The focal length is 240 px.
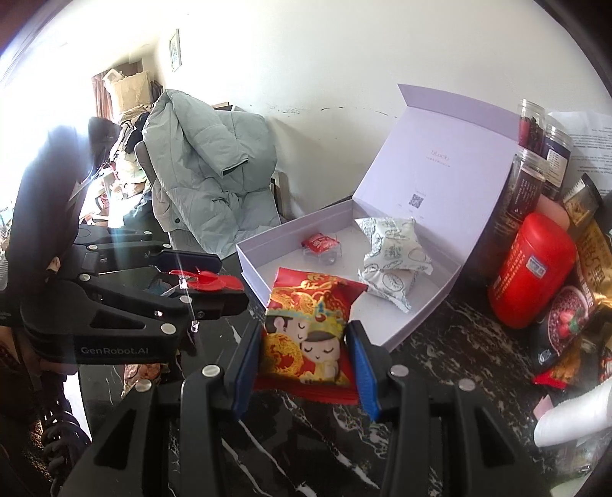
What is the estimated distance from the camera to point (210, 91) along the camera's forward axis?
1.028 meters

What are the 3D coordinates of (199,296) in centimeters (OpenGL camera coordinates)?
(-6.1, -1.8, -12.8)

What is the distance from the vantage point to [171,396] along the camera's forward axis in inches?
2.60

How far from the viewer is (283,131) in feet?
2.577

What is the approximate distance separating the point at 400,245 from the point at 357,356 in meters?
0.195

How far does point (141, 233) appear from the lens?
161 millimetres

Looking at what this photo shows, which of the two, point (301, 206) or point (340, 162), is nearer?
point (340, 162)

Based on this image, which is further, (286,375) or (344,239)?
(344,239)

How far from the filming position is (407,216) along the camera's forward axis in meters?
0.329

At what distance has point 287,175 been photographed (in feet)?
2.969

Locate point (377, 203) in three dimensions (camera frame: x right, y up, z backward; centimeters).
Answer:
(12.2, 10.1, -36.8)

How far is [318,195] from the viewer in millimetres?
828

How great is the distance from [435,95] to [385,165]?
0.163 meters

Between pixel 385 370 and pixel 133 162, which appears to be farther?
pixel 133 162

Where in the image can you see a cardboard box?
(127, 89)

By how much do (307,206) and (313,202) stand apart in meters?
0.048

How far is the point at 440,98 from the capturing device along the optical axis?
26.5 cm

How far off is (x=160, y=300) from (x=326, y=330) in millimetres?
86

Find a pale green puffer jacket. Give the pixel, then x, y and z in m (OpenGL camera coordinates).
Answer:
(208, 161), at (-0.317, 0.345, -0.683)
